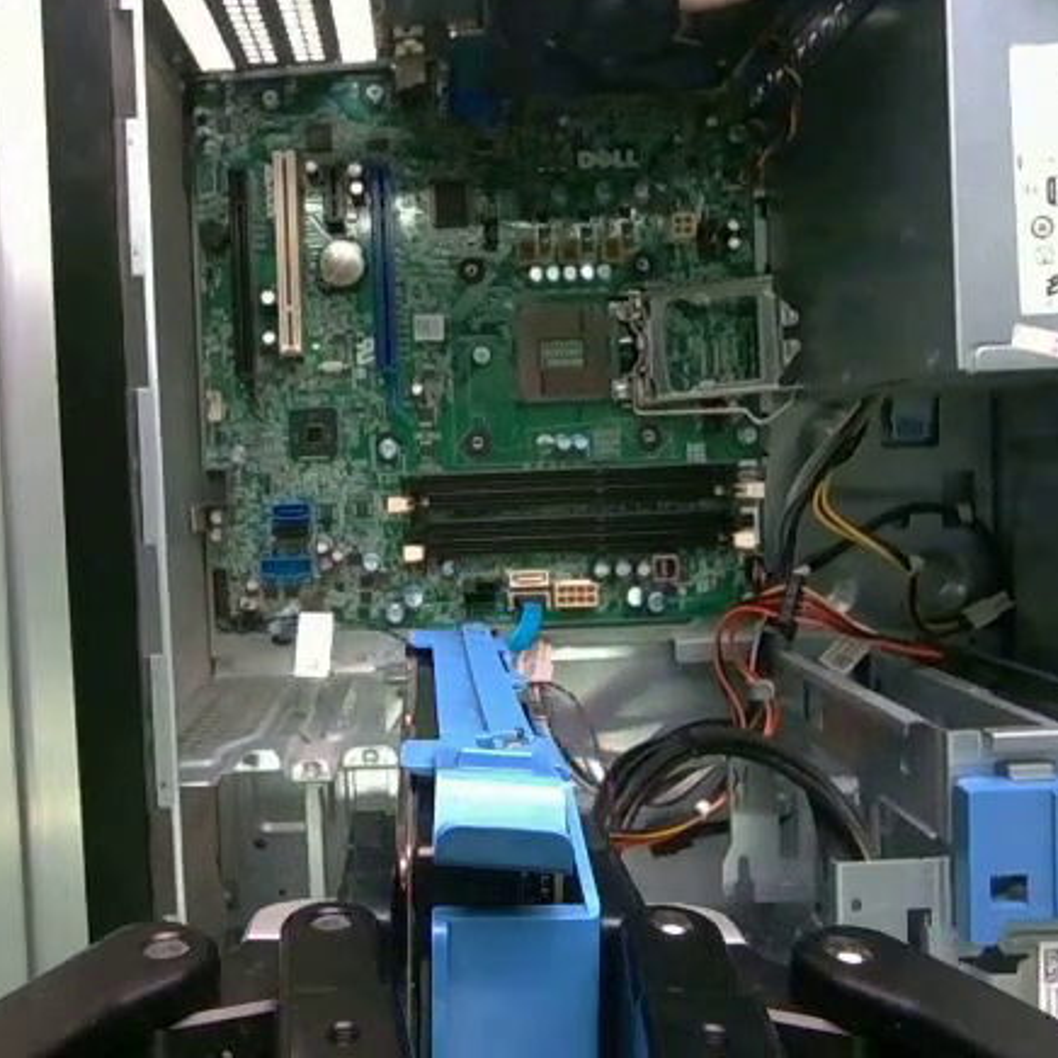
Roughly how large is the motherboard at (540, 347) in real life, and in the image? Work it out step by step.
Actual size ≈ 24.6 cm
Edges: (203, 353), (782, 343)
Size in the image = √((782 − 203)² + (353 − 343)²) = 579 px
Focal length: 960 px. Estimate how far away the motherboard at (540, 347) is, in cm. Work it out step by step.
Depth = focal length × actual size ÷ size in the image = 960 × 24.6 ÷ 579 = 40.8 cm
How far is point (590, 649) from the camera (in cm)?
43.3
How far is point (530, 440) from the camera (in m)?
0.421
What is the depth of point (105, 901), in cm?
27.0
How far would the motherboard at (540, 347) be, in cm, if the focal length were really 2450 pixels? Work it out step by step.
Depth = focal length × actual size ÷ size in the image = 2450 × 24.6 ÷ 579 = 104.1 cm
